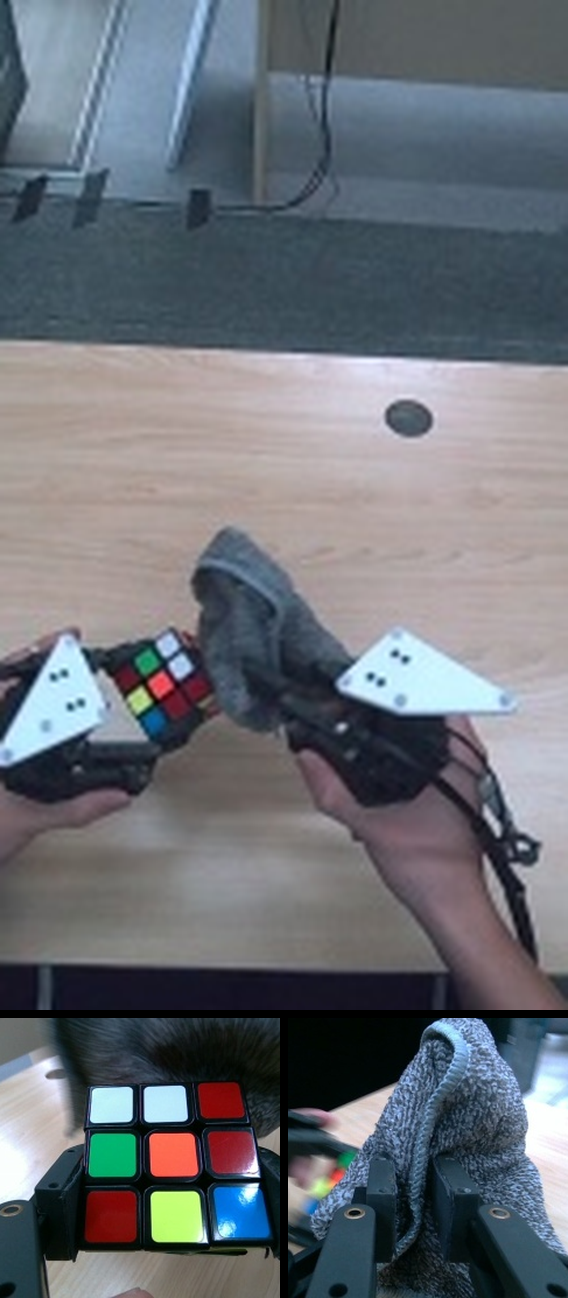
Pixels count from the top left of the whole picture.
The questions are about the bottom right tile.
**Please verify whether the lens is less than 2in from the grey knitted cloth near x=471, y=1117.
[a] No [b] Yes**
a

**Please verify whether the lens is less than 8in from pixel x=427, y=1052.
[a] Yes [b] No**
a

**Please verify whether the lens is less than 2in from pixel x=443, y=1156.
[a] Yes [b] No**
b

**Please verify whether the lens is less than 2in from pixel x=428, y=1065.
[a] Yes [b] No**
b

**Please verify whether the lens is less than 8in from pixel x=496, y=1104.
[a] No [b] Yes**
b

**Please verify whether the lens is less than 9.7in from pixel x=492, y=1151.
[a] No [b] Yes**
b

